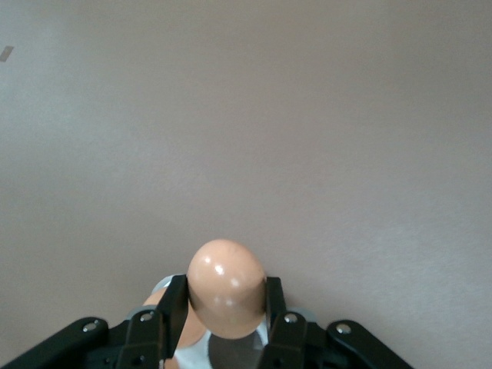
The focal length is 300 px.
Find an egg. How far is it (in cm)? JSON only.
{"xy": [226, 276], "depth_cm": 14.8}
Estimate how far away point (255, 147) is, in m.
0.28
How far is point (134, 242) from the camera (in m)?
0.28
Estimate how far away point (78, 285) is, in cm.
28.8
